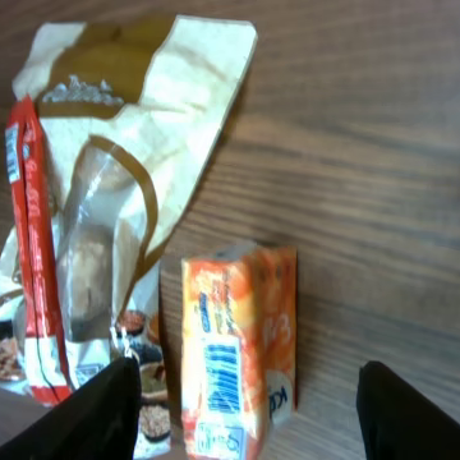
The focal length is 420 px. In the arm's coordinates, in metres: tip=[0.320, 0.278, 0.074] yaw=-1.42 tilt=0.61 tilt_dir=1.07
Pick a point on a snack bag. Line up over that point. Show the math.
Snack bag: at (240, 281)
Spot straight below the gripper: (354, 301)
Error right in the image: about -0.025 m
Error up in the image: about 0.014 m
Image right, in the arm's axes = (cos(yaw), sin(yaw)) = (cos(-1.42), sin(-1.42)) = (0.150, -0.989)
Image up, in the arm's axes = (-sin(yaw), cos(yaw)) = (0.989, 0.150)
Move = error right * image right + error up * image up = -0.025 * (0.150, -0.989) + 0.014 * (0.989, 0.150) = (0.010, 0.027) m
Goal = tip + move = (0.320, 0.278) + (0.010, 0.027) = (0.330, 0.305) m
Length of the move = sqrt(0.010^2 + 0.027^2) = 0.029 m
Lined up to begin with (within 0.02 m)? 0.029 >= 0.02, so no
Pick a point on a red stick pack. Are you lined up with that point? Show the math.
Red stick pack: at (45, 359)
Spot straight below the gripper: (354, 301)
Error right in the image: about -0.139 m
Error up in the image: about -0.039 m
Image right, in the arm's axes = (cos(yaw), sin(yaw)) = (cos(-1.42), sin(-1.42)) = (0.150, -0.989)
Image up, in the arm's axes = (-sin(yaw), cos(yaw)) = (0.989, 0.150)
Move = error right * image right + error up * image up = -0.139 * (0.150, -0.989) + (-0.039) * (0.989, 0.150) = (-0.059, 0.132) m
Goal = tip + move = (0.320, 0.278) + (-0.059, 0.132) = (0.261, 0.410) m
Length of the move = sqrt((-0.059)^2 + 0.132^2) = 0.145 m
Lined up (within 0.02 m)? 0.145 >= 0.02, so no
